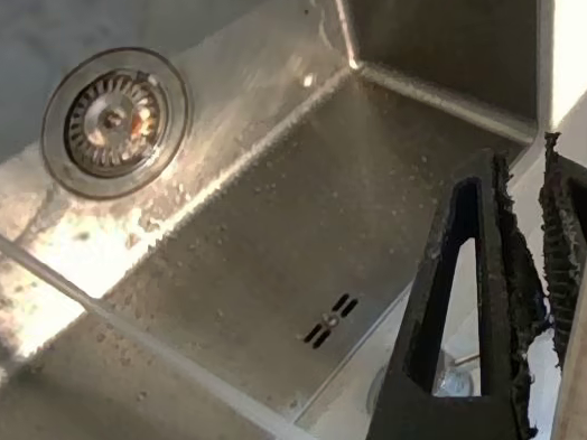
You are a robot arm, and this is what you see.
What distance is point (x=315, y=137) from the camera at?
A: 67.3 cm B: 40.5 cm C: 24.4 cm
A: 67.3 cm
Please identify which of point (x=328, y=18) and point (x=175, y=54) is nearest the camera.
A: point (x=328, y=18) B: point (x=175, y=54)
B: point (x=175, y=54)
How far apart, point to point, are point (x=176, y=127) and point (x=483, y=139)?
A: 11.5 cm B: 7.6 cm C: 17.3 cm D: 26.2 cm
D: 26.2 cm
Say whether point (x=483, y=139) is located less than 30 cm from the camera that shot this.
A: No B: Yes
A: No
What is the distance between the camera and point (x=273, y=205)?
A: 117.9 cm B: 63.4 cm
B: 63.4 cm
